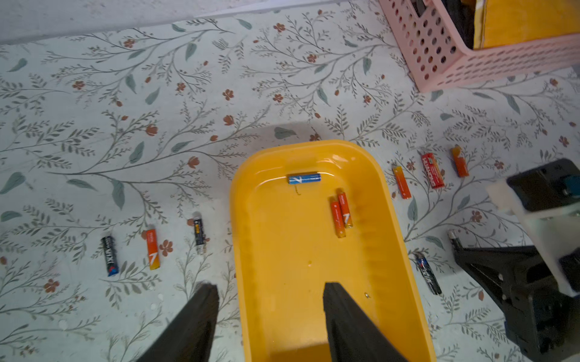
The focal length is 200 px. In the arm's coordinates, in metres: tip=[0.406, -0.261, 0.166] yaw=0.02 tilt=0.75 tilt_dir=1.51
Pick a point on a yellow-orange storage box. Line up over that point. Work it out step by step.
Yellow-orange storage box: at (297, 266)
Where the gripper would land: (267, 261)
Error right in the image ≈ 0.036 m
Error up in the image ≈ -0.006 m
Image right, in the arm's axes = (cos(yaw), sin(yaw)) = (cos(0.02), sin(0.02)) = (1.000, 0.020)
Image up, in the arm's axes = (-sin(yaw), cos(yaw)) = (-0.020, 1.000)
Move = error right × image right + error up × image up = 0.036 × (1.000, 0.020) + (-0.006) × (-0.020, 1.000) = (0.036, -0.005) m
New position = tip + move = (0.406, -0.261) + (0.036, -0.005) = (0.442, -0.266) m
Length of the move = √(0.036² + (-0.005)²) = 0.036 m
Already lined up (within 0.02 m)? 0.036 ≥ 0.02, so no
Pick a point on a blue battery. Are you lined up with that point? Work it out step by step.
Blue battery: at (304, 178)
Where the gripper would land: (267, 261)
Error right in the image ≈ 0.045 m
Error up in the image ≈ 0.094 m
Image right, in the arm's axes = (cos(yaw), sin(yaw)) = (cos(0.02), sin(0.02)) = (1.000, 0.020)
Image up, in the arm's axes = (-sin(yaw), cos(yaw)) = (-0.020, 1.000)
Move = error right × image right + error up × image up = 0.045 × (1.000, 0.020) + 0.094 × (-0.020, 1.000) = (0.043, 0.095) m
New position = tip + move = (0.406, -0.261) + (0.043, 0.095) = (0.449, -0.166) m
Length of the move = √(0.043² + 0.095²) = 0.104 m
Lined up (within 0.02 m)? 0.104 ≥ 0.02, so no
